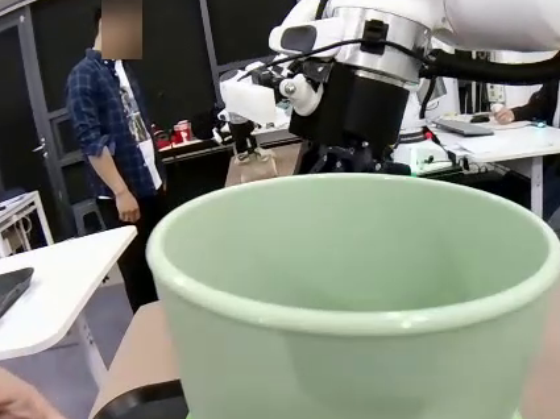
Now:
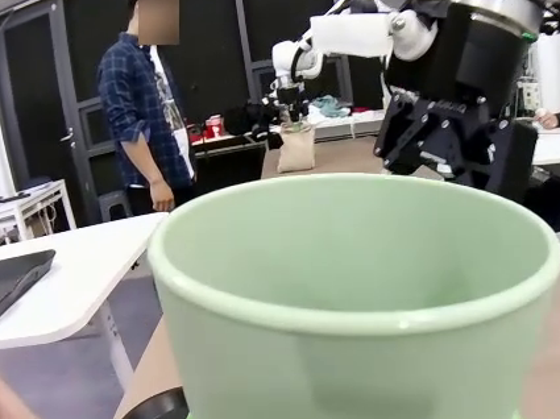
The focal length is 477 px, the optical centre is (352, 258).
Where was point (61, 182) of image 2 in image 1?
[35, 193]
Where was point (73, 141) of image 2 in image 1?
[45, 151]
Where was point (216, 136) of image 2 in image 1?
[185, 141]
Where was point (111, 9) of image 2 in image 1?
[79, 18]
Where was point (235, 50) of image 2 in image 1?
[201, 55]
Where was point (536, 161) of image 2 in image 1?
[491, 159]
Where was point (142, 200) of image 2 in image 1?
[110, 210]
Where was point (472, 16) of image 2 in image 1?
[357, 73]
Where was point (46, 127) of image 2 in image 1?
[18, 139]
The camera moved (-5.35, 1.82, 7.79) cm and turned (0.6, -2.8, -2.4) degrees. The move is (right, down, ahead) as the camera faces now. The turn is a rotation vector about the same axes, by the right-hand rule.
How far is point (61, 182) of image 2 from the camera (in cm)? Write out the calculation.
Match in image 1: (35, 193)
Lens distortion: too large to triangulate
Estimated depth ≈ 362.1 cm
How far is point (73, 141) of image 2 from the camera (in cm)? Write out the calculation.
Match in image 1: (45, 151)
Lens distortion: too large to triangulate
Estimated depth ≈ 425.0 cm
